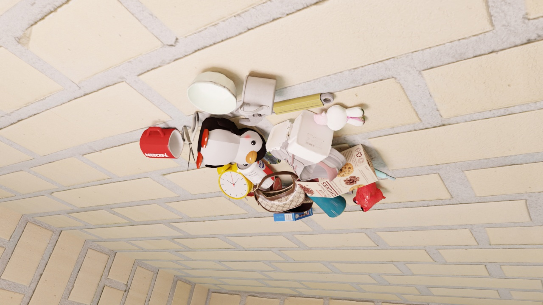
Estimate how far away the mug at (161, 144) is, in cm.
114.7
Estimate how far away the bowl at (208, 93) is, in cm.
90.0
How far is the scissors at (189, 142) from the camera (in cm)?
106.7
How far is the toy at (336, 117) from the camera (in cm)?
92.8
